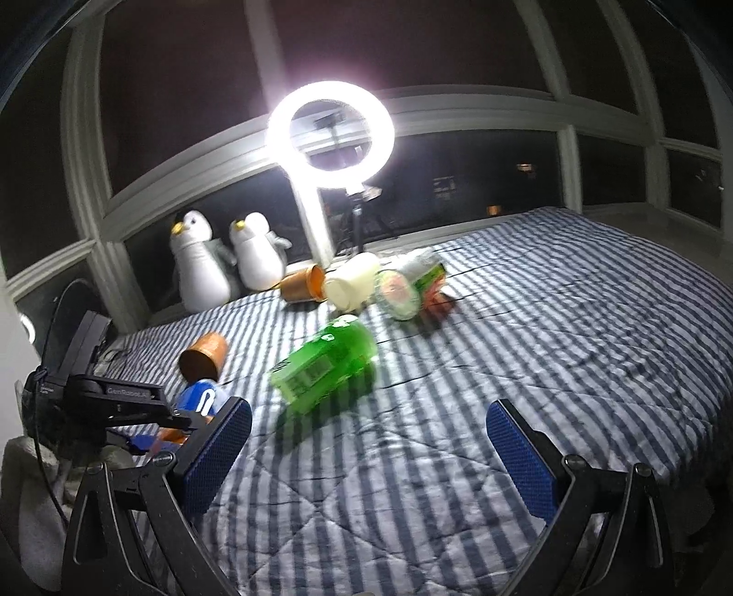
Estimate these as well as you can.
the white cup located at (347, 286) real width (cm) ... 7.7
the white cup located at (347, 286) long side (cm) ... 11.0
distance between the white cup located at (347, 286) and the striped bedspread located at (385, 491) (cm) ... 32.8
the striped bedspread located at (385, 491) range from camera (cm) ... 20.2
